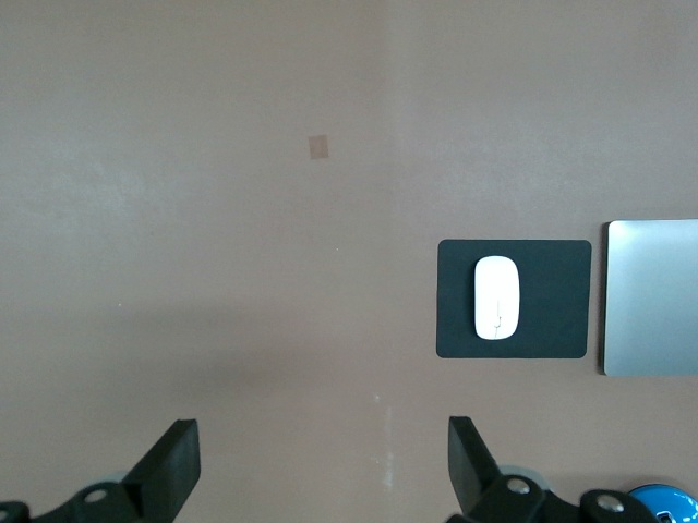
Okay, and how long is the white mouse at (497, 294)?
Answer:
11.2 cm.
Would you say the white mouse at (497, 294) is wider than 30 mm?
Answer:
Yes.
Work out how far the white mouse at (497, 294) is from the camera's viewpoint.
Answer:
56.3 cm.
